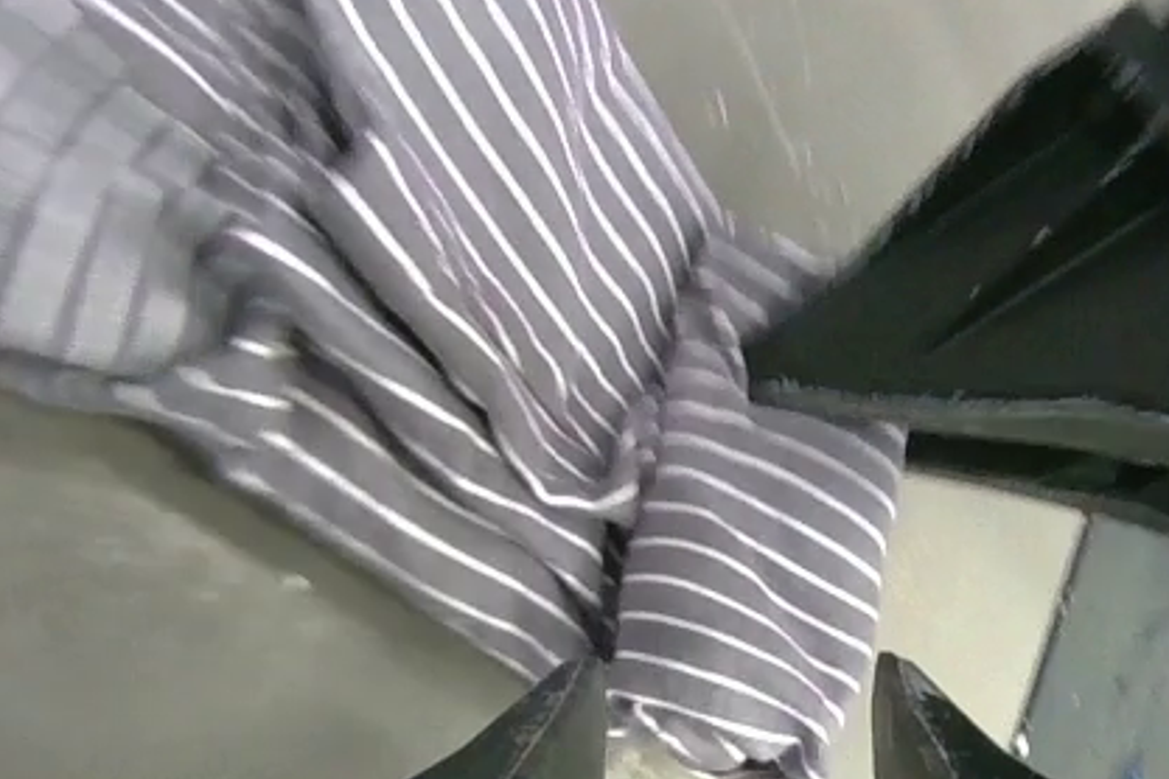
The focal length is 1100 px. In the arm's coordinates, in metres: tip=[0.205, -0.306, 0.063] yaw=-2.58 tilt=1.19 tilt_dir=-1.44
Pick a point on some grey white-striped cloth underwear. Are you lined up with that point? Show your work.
Grey white-striped cloth underwear: at (292, 169)
Spot straight below the gripper: (607, 689)
Offset right in the picture ≈ -0.050 m
Offset up in the picture ≈ 0.069 m
Picture right, in the arm's axes = (cos(yaw), sin(yaw)) = (cos(-2.58), sin(-2.58)) = (-0.846, -0.533)
Picture up, in the arm's axes = (-sin(yaw), cos(yaw)) = (0.533, -0.846)
Move = offset right × picture right + offset up × picture up = -0.050 × (-0.846, -0.533) + 0.069 × (0.533, -0.846) = (0.079, -0.032) m
Target = tip + move = (0.205, -0.306) + (0.079, -0.032) = (0.284, -0.338) m
Length of the move = √(0.079² + (-0.032)²) = 0.085 m
Lined up (within 0.02 m)? 0.085 ≥ 0.02, so no
